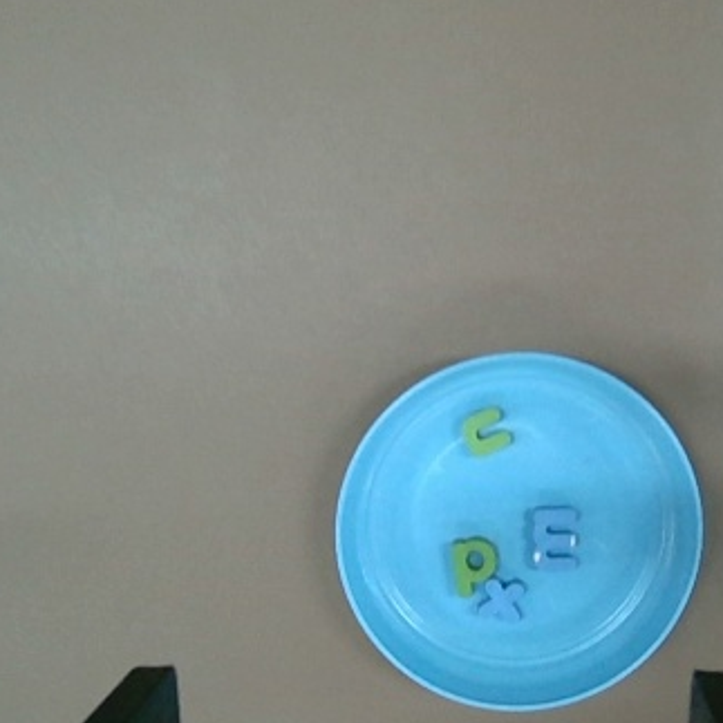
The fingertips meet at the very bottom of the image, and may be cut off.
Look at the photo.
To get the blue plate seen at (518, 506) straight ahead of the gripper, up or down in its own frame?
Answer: Down.
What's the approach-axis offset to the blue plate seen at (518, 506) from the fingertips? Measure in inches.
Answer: About 12.8 in.
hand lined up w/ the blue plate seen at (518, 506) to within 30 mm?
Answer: Nope.
